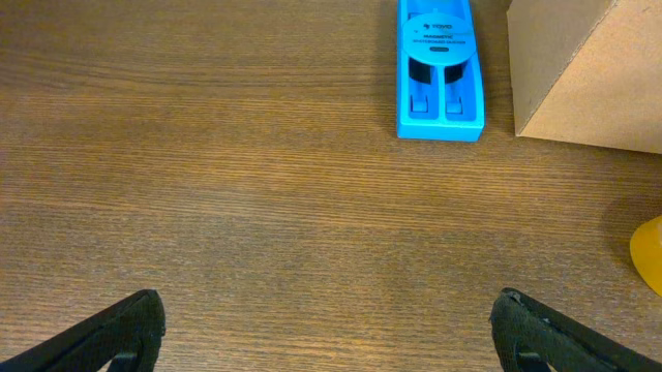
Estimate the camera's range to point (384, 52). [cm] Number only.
27.0
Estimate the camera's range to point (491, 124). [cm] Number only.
23.1
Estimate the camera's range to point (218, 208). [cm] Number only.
21.1
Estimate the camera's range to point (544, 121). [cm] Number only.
20.4
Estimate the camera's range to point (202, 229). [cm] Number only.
20.5
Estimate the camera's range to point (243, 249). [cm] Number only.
19.7
